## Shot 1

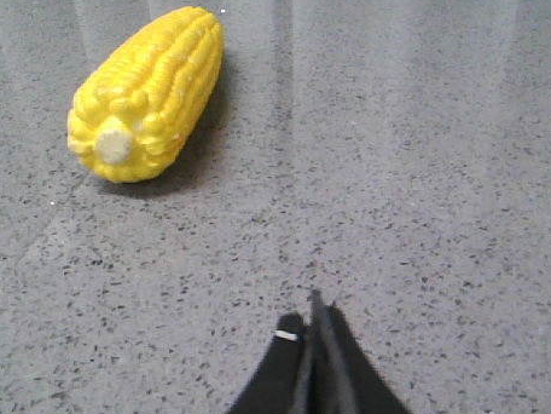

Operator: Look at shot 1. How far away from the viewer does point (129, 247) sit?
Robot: Looking through the camera, point (129, 247) is about 9.1 in away.
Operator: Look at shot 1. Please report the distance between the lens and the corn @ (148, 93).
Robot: The camera is separated from the corn @ (148, 93) by 9.6 in.
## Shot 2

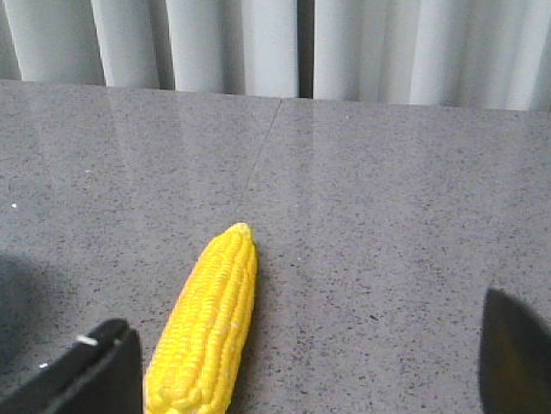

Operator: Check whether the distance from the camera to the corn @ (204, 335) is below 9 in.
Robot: no
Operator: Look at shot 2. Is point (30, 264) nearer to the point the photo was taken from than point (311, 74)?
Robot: yes
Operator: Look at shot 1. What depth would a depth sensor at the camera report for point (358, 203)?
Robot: In camera coordinates, point (358, 203) has a depth of 9.9 in.
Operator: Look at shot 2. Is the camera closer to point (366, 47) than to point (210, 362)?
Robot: no
